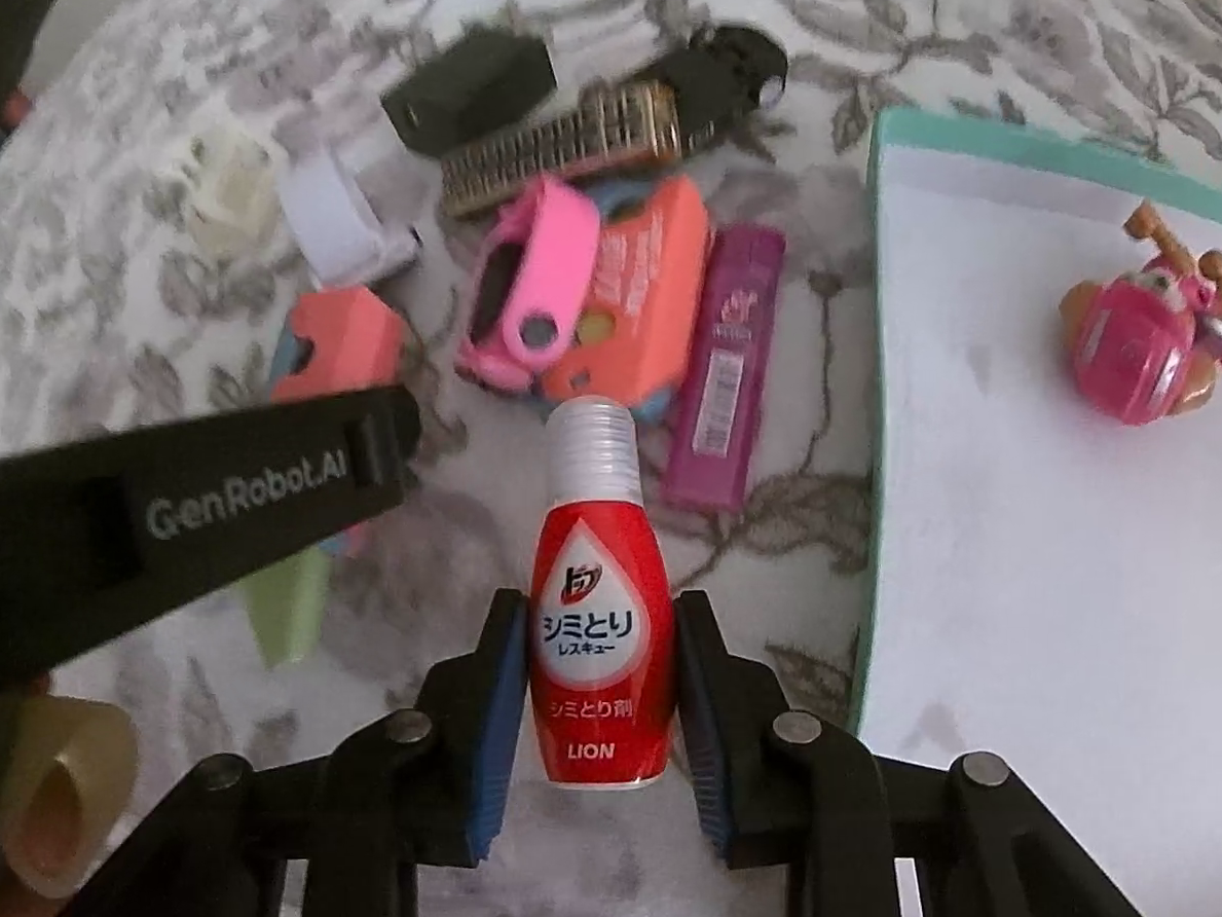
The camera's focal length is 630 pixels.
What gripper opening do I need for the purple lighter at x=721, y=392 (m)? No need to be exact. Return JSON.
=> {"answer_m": 0.02}
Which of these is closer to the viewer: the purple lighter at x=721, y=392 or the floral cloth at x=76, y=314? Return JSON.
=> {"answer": "purple lighter"}
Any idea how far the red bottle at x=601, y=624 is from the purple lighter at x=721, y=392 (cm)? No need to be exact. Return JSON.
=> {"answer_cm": 7}
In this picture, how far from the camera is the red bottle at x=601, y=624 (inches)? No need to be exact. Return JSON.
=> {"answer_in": 4}
